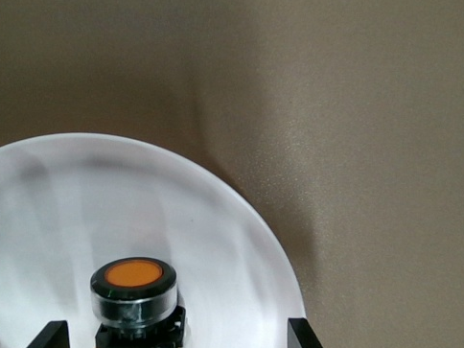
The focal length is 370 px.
(1) whats the distance gripper tips -> the orange switch @ column 134, row 330
No need to be exact. Spell it out.
Solution: One inch
(2) Are the gripper fingertips closer than 1.2 inches to the white plate @ column 210, row 229? Answer yes or no.
Solution: No
